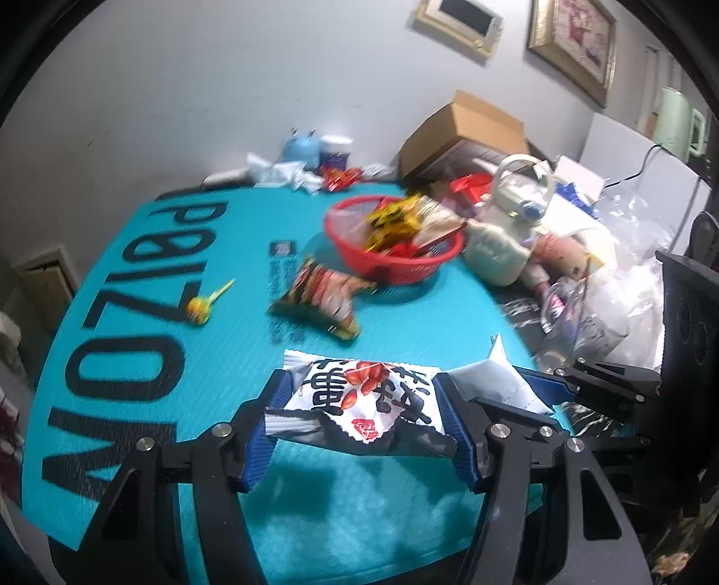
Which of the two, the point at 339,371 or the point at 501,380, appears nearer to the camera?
the point at 339,371

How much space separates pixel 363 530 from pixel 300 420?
0.138m

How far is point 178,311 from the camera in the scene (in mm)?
266

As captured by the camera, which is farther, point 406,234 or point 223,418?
point 406,234

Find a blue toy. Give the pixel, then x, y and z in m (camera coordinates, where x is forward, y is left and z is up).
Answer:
(300, 146), at (0.504, 0.121, 0.332)

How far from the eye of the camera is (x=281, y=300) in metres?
0.270

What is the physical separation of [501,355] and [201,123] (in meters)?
0.682

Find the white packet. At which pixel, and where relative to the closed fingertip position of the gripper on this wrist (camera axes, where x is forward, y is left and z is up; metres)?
(494,377), offset (0.004, -0.075, -0.005)

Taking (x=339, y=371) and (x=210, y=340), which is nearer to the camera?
(x=339, y=371)

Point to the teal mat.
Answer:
[224,342]

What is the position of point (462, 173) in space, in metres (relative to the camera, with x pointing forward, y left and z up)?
(0.538, -0.233, 0.294)

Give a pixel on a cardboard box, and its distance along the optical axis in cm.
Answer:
(468,130), 42.3 cm

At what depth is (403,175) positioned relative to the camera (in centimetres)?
62.6

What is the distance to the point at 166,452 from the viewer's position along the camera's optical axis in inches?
2.48

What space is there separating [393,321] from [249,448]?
0.244 m

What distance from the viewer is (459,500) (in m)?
0.168

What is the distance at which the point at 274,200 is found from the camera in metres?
0.473

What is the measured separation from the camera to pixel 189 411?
0.192 m

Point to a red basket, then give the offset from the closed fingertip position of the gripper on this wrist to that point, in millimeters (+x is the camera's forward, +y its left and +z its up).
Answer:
(396, 265), offset (152, -39, 76)

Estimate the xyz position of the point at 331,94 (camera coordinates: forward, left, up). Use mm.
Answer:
(486, 60, 471)

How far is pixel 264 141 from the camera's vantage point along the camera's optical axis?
52.5 centimetres

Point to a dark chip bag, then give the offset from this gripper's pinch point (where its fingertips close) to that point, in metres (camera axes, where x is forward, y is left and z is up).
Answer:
(318,296), offset (0.129, 0.037, 0.042)

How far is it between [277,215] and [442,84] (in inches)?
21.13
